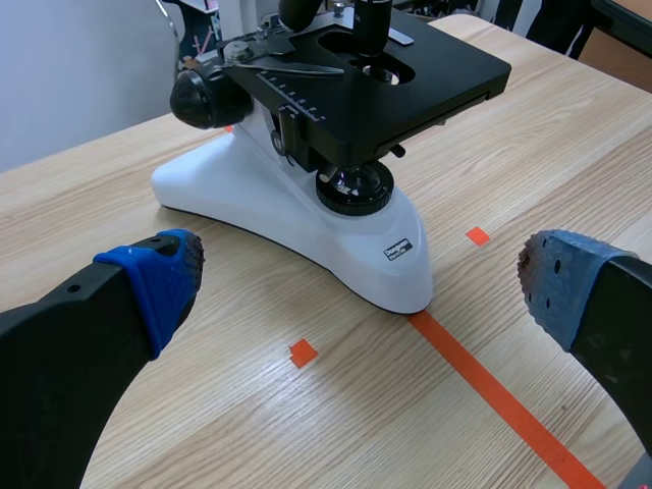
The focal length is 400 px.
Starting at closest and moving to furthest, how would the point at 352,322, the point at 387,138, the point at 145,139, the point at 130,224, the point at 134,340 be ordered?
the point at 134,340 → the point at 387,138 → the point at 352,322 → the point at 130,224 → the point at 145,139

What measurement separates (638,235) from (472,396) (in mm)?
270

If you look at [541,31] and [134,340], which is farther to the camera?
[541,31]

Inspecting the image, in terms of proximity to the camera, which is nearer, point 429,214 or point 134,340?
point 134,340

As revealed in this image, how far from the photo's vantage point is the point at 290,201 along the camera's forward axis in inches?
13.66

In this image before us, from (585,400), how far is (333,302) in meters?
0.213

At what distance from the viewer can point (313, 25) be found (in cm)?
27.5

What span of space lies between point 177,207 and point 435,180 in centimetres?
28.6

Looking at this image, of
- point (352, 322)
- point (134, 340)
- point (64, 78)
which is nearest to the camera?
point (134, 340)

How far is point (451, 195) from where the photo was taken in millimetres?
449

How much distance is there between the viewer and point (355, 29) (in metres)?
0.240

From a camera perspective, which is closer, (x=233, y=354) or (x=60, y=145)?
(x=233, y=354)

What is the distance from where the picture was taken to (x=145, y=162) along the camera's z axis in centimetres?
48.0

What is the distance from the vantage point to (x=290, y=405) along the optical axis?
30.2 centimetres

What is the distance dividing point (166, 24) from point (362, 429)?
164.2 centimetres

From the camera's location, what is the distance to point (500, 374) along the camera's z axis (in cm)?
31.9

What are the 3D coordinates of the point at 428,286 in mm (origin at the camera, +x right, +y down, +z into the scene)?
(84, 30, 342)

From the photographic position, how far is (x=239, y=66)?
0.245m

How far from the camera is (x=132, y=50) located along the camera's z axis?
4.532 ft

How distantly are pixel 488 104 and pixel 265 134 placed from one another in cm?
37.7

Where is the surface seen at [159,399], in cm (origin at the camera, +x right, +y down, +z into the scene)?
(-13.0, 11.3, 30.4)

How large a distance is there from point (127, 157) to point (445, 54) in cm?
39.5

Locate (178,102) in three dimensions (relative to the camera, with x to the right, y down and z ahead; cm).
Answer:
(-12.0, -12.0, 31.8)
